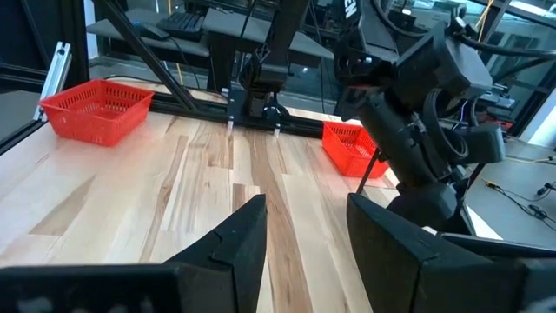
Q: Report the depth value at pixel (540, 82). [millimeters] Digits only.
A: 4212
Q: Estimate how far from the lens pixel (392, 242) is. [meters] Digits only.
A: 0.070
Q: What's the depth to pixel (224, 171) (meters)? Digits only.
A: 0.471
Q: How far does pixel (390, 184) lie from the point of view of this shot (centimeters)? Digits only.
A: 57.2
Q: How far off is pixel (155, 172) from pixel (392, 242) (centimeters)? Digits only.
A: 41.7
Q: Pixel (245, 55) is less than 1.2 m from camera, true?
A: Yes.
